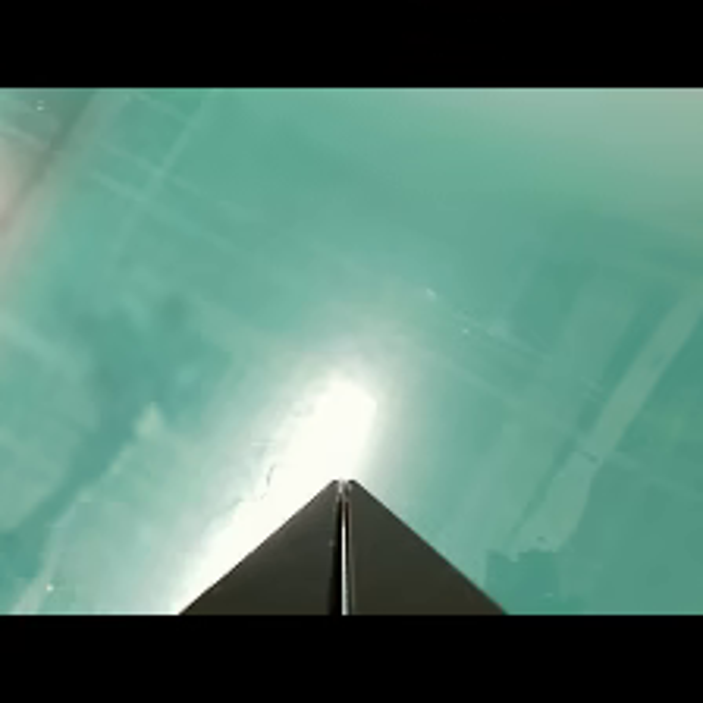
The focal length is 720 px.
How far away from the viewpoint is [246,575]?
0.116m

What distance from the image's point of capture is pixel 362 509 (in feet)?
0.480

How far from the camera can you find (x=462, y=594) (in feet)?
0.358

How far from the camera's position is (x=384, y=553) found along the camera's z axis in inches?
4.87

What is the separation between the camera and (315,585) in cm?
11.8

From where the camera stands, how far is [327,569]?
131 millimetres

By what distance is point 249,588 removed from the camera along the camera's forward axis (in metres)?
0.112

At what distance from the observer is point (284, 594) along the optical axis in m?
0.109
